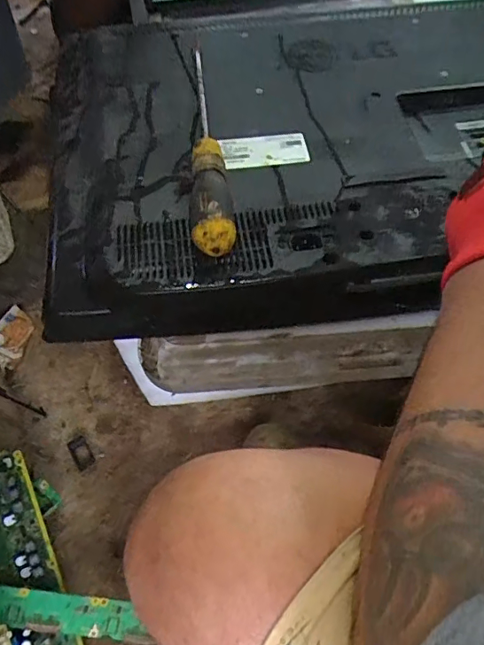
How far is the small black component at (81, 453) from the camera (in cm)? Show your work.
Edges: (73, 437), (88, 468)
Actual size across the view ≈ 5.1 cm
Size in pixels = √((88 − 73)² + (468 − 437)²) = 34 px
Focal length ≈ 500 px
Distance = focal length × actual size / size in pixels = 500 × 5.1 / 34 = 75.0 cm
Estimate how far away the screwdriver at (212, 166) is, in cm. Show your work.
Edges: (195, 51), (221, 257)
Actual size across the view ≈ 18.9 cm
Size in pixels = √((221 − 195)² + (257 − 51)²) = 208 px
Distance = focal length × actual size / size in pixels = 500 × 18.9 / 208 = 45.4 cm
